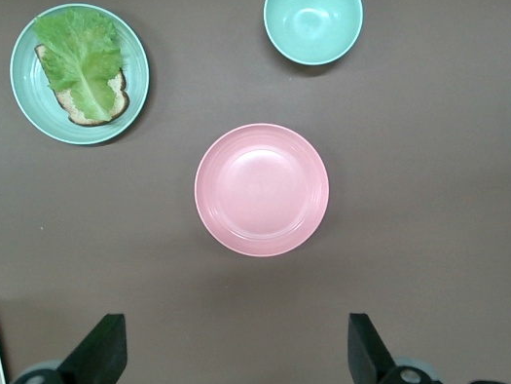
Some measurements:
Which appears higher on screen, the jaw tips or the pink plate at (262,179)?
the pink plate at (262,179)
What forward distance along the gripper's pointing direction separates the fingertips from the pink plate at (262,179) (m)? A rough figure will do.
0.42
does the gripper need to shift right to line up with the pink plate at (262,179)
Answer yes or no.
yes
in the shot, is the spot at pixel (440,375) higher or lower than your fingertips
lower
